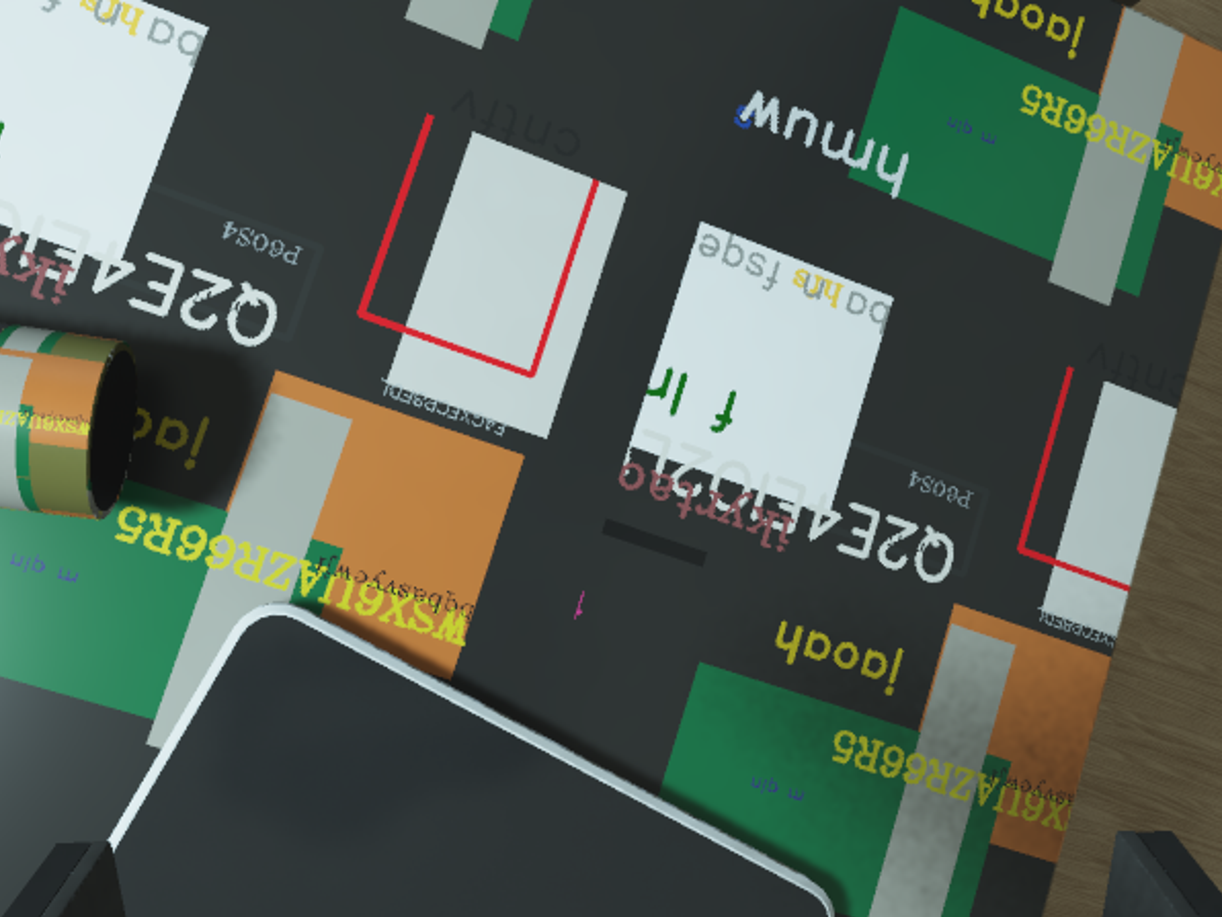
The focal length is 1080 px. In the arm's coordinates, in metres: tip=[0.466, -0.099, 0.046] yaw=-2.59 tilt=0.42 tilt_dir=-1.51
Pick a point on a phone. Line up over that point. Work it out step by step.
Phone: pixel (427, 842)
Going straight down, the gripper lands at: (481, 692)
Gap right in the picture ≈ -0.012 m
Gap up in the picture ≈ -0.028 m
Picture right, in the arm's axes = (cos(yaw), sin(yaw)) = (cos(-2.59), sin(-2.59)) = (-0.852, -0.524)
Picture up, in the arm's axes = (-sin(yaw), cos(yaw)) = (0.524, -0.852)
Move = gap right × picture right + gap up × picture up = -0.012 × (-0.852, -0.524) + (-0.028) × (0.524, -0.852) = (-0.004, 0.030) m
New position = tip + move = (0.466, -0.099) + (-0.004, 0.030) = (0.462, -0.069) m
Distance to move = √((-0.004)² + 0.030²) = 0.030 m
Lined up before moving (within 0.02 m)? 0.030 ≥ 0.02, so no
